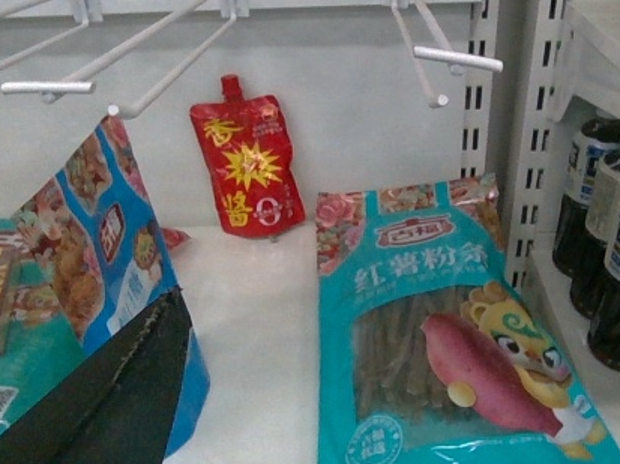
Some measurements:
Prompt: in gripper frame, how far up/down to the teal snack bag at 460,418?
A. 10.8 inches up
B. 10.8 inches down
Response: B.

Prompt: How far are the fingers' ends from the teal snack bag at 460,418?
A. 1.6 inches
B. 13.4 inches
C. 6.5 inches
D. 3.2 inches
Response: B.

